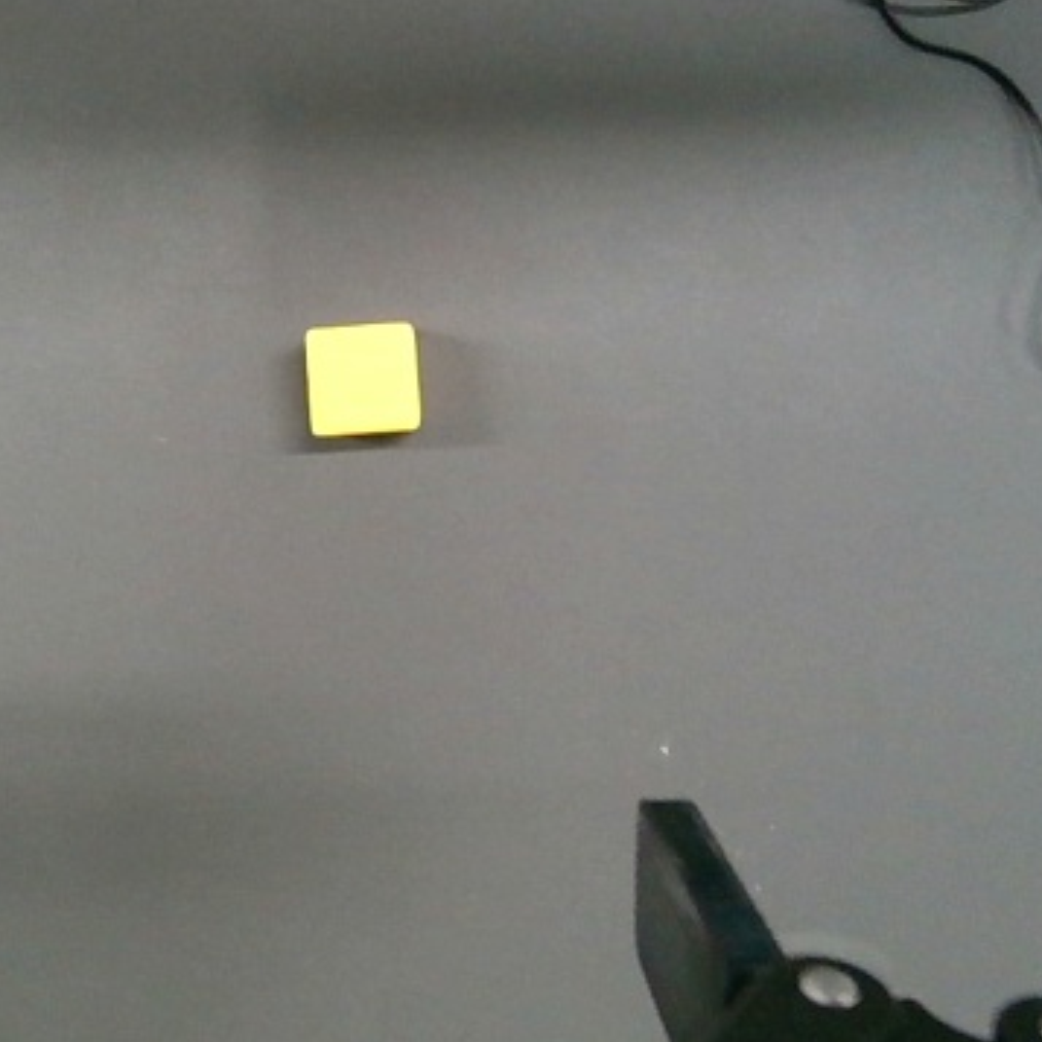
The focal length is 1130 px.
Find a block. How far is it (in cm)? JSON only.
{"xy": [360, 366], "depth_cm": 52.0}
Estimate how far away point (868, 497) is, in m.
0.553
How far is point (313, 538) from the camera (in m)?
0.571
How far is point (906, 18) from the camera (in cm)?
54.2
